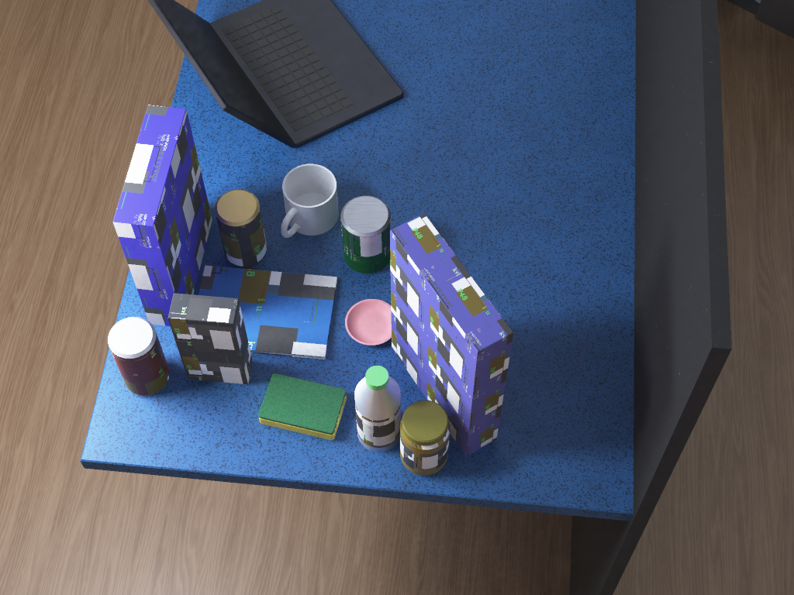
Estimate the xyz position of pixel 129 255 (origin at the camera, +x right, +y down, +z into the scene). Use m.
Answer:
(-0.365, -0.058, 1.661)

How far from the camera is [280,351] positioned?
1.791 m

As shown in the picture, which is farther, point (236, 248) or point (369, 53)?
point (369, 53)

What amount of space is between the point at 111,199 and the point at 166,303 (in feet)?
3.967

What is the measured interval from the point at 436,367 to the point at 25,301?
143.1 centimetres

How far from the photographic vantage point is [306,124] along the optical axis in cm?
200.4

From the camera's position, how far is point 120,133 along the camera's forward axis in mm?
2999

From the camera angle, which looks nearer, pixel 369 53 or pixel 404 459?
pixel 404 459

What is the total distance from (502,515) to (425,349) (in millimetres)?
938

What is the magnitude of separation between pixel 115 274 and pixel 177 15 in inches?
37.38

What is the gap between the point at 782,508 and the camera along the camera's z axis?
2492 millimetres

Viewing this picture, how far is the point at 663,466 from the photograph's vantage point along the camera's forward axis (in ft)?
4.923

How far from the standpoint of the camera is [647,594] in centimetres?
240.2

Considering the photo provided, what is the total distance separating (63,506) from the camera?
8.205ft

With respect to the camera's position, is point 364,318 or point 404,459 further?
point 364,318

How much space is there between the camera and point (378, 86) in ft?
6.714

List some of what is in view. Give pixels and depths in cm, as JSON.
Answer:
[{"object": "laptop", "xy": [284, 66], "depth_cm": 207.0}, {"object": "jar", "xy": [424, 438], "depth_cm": 160.5}]

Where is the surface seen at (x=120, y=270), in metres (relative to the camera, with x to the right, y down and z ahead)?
(-0.633, -0.061, 2.794)
